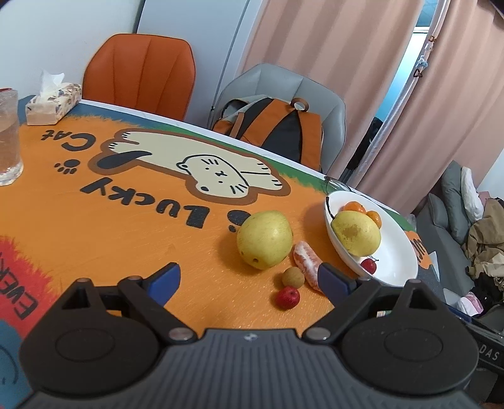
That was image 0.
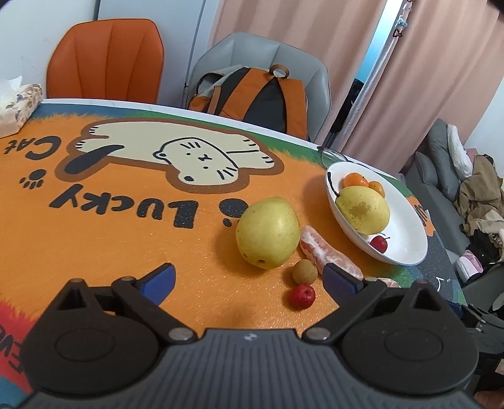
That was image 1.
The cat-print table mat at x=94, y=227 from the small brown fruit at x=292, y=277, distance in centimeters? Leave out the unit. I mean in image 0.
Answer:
23
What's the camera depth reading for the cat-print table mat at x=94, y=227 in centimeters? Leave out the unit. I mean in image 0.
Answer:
23
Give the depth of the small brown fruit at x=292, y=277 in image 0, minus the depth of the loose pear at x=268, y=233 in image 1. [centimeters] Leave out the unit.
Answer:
5
